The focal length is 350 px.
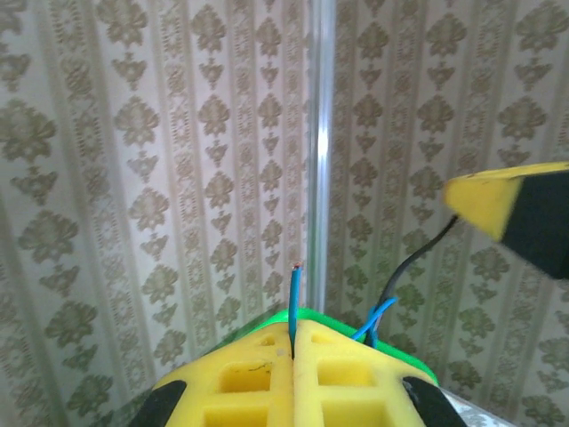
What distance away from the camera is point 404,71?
0.668 metres

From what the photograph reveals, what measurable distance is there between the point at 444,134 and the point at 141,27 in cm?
54.0

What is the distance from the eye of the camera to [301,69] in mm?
745

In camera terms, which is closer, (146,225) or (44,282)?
(44,282)

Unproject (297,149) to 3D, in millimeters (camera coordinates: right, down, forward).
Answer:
(23, -149, 796)

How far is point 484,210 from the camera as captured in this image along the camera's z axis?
18.5 cm

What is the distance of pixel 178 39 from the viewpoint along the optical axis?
519 millimetres

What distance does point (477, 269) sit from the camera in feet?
2.219

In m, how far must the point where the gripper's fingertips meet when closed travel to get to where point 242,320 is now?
0.727

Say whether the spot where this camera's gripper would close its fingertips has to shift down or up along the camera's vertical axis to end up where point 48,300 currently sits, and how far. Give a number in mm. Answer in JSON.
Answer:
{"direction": "down", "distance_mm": 82}

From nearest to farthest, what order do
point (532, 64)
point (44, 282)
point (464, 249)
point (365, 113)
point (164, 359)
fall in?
point (44, 282) → point (532, 64) → point (164, 359) → point (464, 249) → point (365, 113)

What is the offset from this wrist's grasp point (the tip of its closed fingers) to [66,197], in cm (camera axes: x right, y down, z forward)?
(-29.3, -5.6, 35.7)

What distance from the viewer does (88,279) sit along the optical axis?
0.497 metres

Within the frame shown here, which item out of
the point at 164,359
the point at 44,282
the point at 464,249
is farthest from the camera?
the point at 464,249

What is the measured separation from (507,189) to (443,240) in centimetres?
57.4

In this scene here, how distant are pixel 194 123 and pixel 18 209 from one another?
0.275 metres

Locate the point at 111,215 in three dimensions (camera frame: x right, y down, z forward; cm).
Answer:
(-25.7, 0.2, 50.3)

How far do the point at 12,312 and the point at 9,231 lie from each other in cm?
10.6

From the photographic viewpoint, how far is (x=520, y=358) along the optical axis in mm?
667

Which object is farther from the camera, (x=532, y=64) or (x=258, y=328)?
(x=258, y=328)

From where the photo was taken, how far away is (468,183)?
0.629 feet

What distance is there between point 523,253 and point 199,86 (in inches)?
20.59

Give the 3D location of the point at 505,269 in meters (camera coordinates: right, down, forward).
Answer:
(0.408, 0.103, 0.642)

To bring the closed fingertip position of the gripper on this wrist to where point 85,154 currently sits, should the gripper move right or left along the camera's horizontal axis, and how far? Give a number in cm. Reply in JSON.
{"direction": "left", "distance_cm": 27.0}

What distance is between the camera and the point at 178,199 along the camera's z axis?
1.916ft

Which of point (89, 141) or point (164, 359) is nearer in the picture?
point (89, 141)

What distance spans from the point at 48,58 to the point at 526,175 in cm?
49.1
